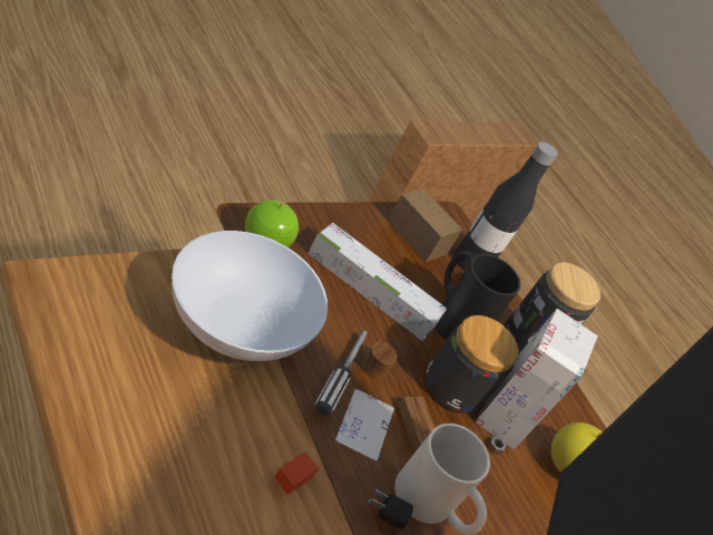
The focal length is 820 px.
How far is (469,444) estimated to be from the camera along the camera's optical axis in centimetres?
91.6

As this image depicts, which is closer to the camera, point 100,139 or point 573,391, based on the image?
point 573,391

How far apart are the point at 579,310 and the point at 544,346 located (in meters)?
0.144

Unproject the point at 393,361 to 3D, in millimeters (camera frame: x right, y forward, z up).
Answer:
(47, 1021, -117)

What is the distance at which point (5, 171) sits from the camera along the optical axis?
2276mm

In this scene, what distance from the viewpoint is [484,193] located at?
2.676 m

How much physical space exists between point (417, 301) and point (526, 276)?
1.835 meters

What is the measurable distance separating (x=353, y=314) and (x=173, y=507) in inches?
14.88

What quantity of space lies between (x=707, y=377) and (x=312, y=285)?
1.662 ft

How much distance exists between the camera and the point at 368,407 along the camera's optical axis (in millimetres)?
996

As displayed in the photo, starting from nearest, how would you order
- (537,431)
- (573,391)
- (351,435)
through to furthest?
(351,435) < (537,431) < (573,391)

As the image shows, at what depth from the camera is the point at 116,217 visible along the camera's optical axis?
2.314m

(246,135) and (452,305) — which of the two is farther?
(246,135)

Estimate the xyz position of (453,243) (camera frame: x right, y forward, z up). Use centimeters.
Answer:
(15.4, 129.6, 3.8)

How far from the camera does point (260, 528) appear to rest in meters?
0.836

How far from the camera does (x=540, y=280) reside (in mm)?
1094

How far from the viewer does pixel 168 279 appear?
102.1 centimetres
